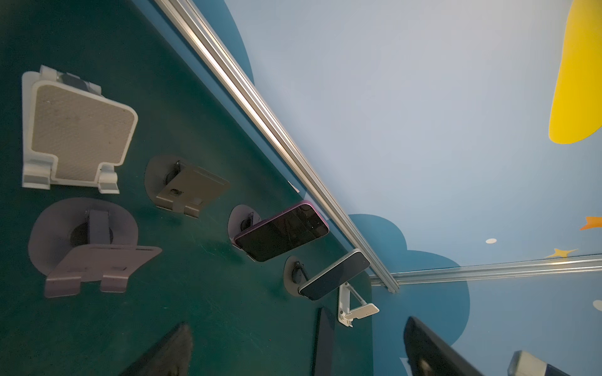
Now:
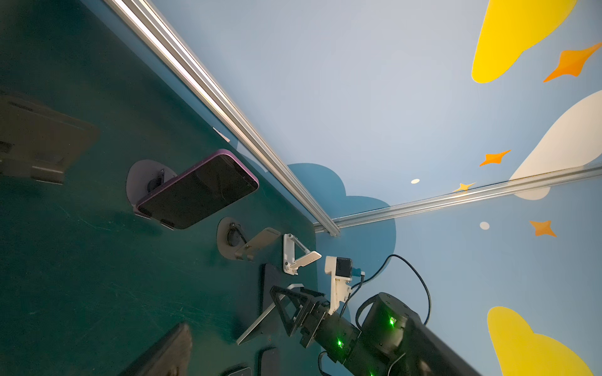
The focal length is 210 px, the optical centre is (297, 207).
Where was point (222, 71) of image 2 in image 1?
[301, 139]
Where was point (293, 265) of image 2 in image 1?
[348, 315]
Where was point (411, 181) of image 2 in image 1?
[486, 241]
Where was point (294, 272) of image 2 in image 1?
[349, 323]
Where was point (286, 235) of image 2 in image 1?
[342, 283]
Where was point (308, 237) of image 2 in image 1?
[365, 290]
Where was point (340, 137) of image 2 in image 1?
[401, 191]
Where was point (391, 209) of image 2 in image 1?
[462, 270]
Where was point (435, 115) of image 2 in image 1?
[509, 173]
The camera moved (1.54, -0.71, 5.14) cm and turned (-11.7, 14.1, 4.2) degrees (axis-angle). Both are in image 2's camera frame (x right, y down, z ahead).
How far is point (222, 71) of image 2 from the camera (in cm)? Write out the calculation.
Match in image 1: (301, 139)
Lens distortion: small, but non-square pixels can throw off triangulation
Estimated depth: about 35.9 cm
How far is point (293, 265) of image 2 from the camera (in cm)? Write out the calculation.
Match in image 1: (348, 315)
Lens distortion: small, but non-square pixels can throw off triangulation
Estimated depth: about 60.1 cm
